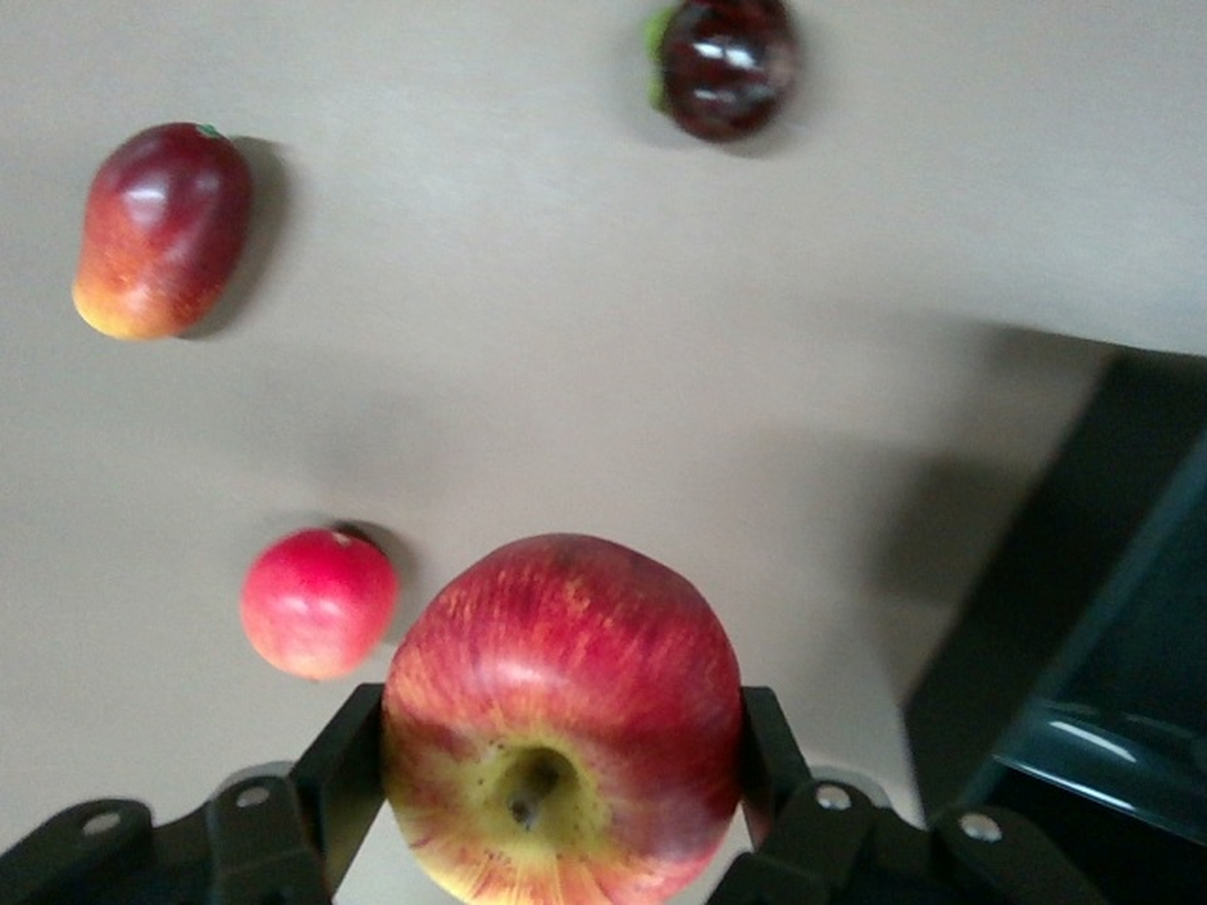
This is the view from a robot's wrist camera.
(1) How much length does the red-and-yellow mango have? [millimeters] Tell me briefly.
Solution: 104 mm end to end.
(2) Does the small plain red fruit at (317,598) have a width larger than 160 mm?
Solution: no
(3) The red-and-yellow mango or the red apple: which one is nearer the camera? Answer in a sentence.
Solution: It looks like the red apple is nearer.
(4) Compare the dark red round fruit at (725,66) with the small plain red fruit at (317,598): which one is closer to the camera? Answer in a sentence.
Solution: The dark red round fruit sits closer.
